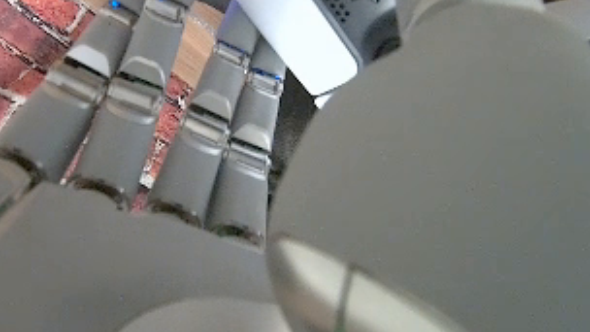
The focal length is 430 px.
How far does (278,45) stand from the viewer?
5.34 inches

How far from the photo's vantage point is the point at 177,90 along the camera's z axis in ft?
2.354

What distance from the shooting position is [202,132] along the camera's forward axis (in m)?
0.122

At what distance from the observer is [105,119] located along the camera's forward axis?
99 mm

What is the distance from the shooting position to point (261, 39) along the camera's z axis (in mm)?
143

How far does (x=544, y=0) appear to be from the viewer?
0.247m

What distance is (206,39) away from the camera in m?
0.523

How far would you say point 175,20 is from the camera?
4.71 inches
